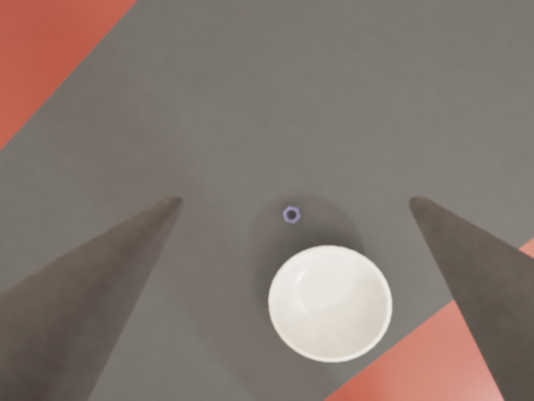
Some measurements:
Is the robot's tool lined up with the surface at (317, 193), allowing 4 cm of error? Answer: Nope
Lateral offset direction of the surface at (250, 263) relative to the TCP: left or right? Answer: left
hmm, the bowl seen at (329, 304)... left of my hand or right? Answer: right
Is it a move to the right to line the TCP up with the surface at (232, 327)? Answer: Nope
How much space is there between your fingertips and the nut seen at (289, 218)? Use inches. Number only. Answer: 6.8
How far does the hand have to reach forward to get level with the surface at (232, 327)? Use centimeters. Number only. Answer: 13.3
